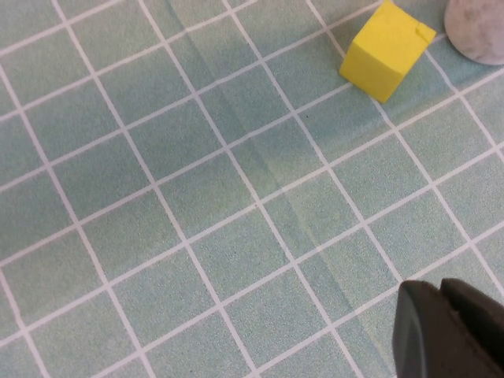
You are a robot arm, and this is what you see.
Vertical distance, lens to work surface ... 0.27 m.
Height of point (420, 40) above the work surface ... 0.04 m.
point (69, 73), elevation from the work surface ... 0.00 m.
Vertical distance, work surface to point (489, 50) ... 0.02 m.
